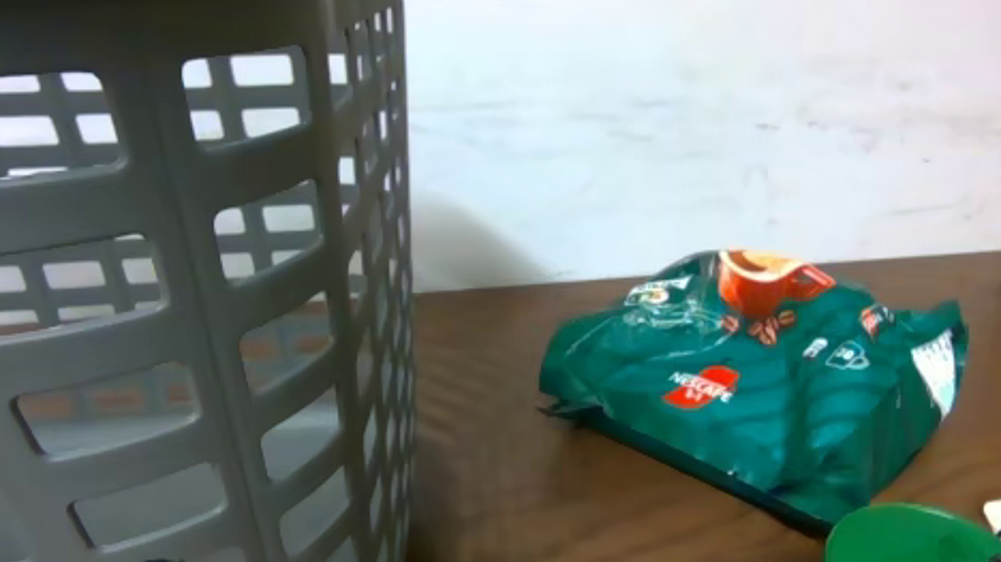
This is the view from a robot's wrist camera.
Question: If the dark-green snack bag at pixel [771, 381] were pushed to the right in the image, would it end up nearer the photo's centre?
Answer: no

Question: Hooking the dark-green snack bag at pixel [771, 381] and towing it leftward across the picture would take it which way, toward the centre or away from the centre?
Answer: toward the centre

